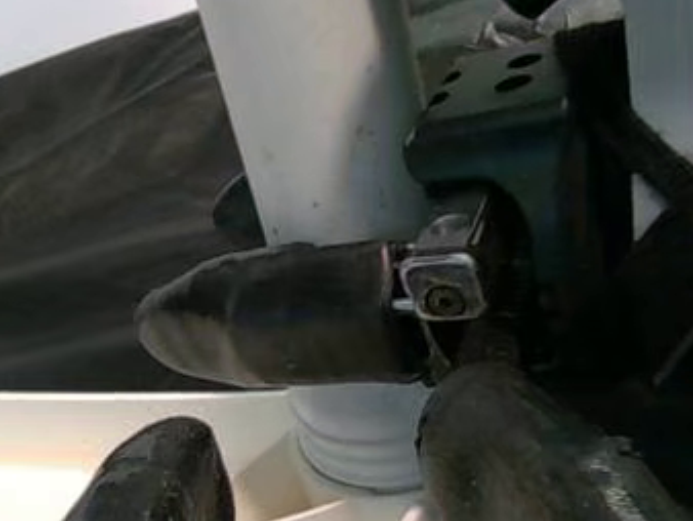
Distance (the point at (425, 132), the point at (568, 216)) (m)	0.027
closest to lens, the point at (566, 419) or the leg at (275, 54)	point at (566, 419)
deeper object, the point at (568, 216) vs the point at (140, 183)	point at (140, 183)
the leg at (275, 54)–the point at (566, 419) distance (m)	0.081
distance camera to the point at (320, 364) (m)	0.144
